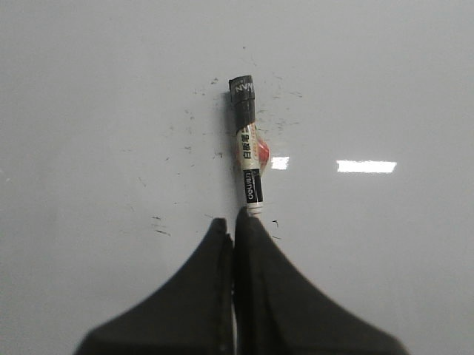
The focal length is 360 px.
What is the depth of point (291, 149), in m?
0.329
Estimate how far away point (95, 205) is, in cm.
32.6
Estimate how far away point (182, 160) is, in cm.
32.9
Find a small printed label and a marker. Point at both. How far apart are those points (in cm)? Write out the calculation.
Small printed label: pixel (252, 184), depth ≈ 29.8 cm
Marker: pixel (252, 149), depth ≈ 30.3 cm
Offset across the image ≈ 2.9 cm
Depth offset = 30.3 − 29.8 = 0.5 cm
Straight-line distance = √(offset across the image² + depth offset²) = √(2.9² + 0.5²) = 2.9 cm
